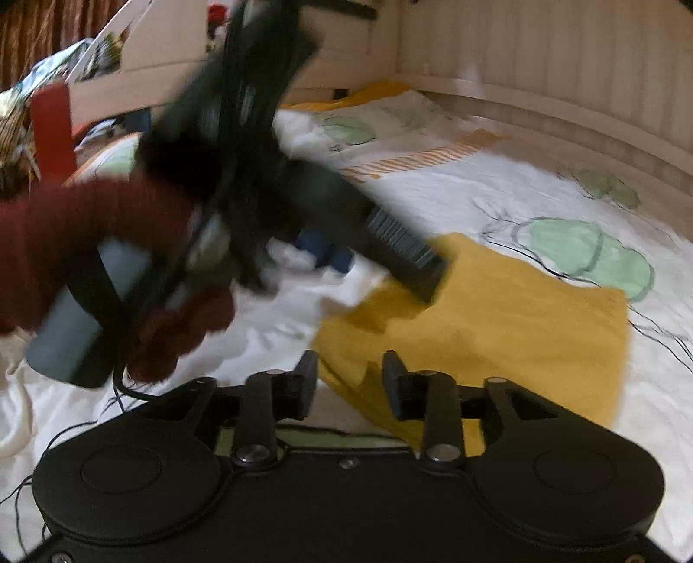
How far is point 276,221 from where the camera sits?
137 millimetres

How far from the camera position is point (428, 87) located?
107.1 cm

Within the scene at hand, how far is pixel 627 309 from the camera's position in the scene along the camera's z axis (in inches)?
7.97

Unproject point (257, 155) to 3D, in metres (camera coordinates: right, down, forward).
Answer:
(-0.037, -0.051, 0.117)

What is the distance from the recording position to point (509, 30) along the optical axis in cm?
78.6

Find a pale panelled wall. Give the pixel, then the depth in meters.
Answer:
[542,56], 0.763 meters

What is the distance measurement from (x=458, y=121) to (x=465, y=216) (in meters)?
0.727

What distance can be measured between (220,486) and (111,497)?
2.2cm

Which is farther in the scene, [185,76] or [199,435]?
[185,76]

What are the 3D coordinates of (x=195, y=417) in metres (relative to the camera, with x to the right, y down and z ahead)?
(-0.036, 0.031, 0.065)

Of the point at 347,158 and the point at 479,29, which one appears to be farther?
the point at 479,29

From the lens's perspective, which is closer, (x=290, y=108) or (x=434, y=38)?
(x=290, y=108)

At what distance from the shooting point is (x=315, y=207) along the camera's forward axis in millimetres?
121

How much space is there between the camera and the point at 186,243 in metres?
0.105

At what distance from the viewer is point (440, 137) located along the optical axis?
0.842m

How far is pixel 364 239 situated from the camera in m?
0.127

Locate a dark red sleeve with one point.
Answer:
(78, 243)

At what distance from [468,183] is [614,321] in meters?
0.428

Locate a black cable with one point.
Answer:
(27, 478)

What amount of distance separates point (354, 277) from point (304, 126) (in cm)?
54.8

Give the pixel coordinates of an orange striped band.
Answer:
[416,160]
